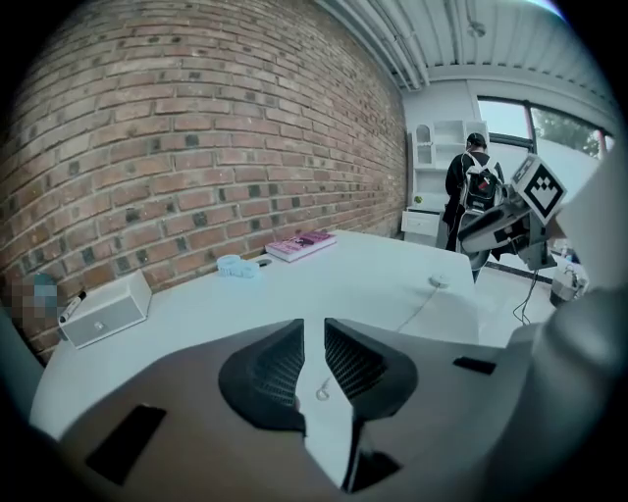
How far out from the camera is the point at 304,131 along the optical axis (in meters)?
0.548

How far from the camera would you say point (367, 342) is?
6.7cm

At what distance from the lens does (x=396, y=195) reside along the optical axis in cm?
158.6

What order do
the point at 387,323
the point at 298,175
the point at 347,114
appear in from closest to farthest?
the point at 387,323, the point at 298,175, the point at 347,114

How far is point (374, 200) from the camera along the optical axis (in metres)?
1.148

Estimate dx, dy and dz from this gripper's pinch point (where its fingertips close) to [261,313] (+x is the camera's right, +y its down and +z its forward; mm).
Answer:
(-103, 69, 148)

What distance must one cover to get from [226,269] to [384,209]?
1.415m

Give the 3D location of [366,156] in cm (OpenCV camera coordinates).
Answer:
(39.7, -67.1, 94.1)

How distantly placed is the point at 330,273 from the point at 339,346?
0.297 m

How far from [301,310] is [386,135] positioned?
1655mm

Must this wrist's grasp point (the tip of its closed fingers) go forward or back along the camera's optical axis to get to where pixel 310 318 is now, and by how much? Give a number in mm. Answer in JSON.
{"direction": "forward", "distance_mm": 133}

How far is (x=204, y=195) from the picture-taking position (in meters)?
0.367

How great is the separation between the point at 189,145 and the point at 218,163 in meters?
0.101

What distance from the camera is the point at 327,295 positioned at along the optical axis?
29.7cm

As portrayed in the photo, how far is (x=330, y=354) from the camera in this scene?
95 millimetres

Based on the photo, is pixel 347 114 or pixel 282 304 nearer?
pixel 282 304

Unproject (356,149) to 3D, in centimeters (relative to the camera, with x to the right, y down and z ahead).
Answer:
(29.1, -64.5, 83.9)

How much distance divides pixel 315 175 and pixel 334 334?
0.686 metres

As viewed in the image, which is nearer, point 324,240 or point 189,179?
point 189,179

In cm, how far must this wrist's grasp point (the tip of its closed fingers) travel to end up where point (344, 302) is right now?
17.9

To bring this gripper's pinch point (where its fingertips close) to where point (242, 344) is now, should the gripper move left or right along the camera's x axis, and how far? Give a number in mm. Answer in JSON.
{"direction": "left", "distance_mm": 46}

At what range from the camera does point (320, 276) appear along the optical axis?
1.199ft

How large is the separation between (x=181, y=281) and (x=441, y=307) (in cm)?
65.6

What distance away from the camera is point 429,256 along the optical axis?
41.2 cm

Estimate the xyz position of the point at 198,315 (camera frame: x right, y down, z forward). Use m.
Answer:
(-0.232, 0.138, 0.246)

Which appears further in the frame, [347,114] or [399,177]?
[399,177]

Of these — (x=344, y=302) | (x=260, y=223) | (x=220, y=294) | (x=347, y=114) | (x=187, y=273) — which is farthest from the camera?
(x=347, y=114)
